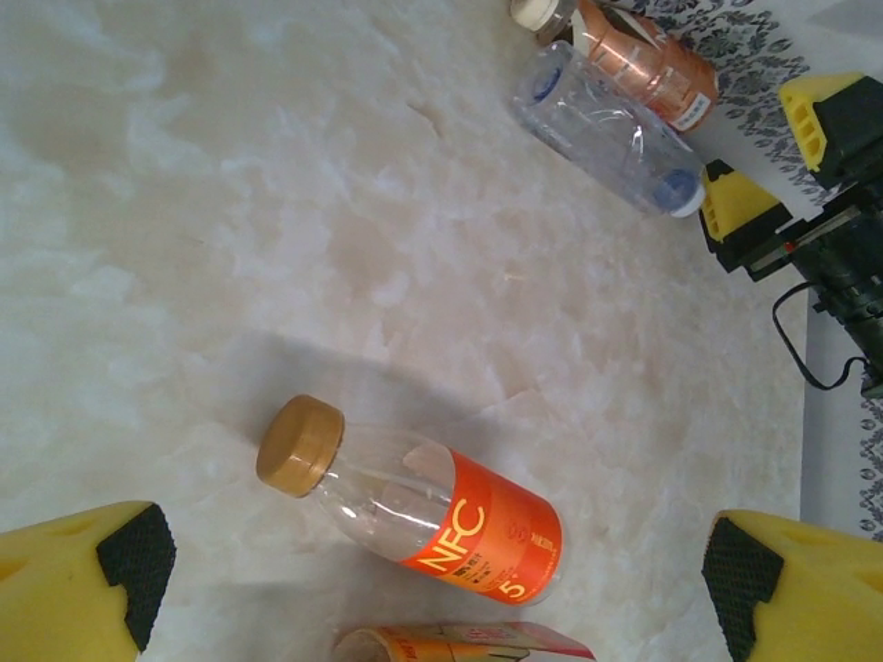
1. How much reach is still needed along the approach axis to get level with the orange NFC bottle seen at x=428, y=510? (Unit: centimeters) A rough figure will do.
About 11 cm
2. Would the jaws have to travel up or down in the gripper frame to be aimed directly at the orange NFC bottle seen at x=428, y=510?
Down
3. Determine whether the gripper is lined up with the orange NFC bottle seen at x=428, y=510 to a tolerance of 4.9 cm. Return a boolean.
False
